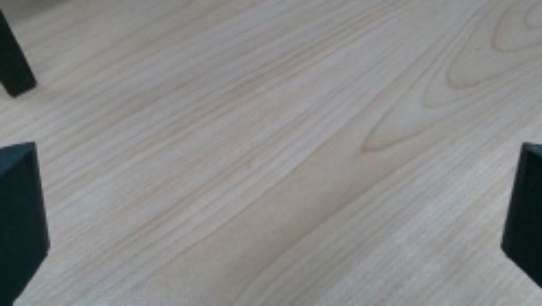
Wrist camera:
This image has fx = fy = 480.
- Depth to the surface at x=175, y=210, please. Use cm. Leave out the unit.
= 13.1
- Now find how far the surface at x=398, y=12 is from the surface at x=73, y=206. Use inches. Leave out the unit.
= 5.6
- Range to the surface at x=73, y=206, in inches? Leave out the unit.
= 5.3
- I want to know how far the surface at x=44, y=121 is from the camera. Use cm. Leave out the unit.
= 16.0
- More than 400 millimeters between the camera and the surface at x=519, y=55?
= No
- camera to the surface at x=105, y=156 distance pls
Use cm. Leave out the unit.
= 14.7
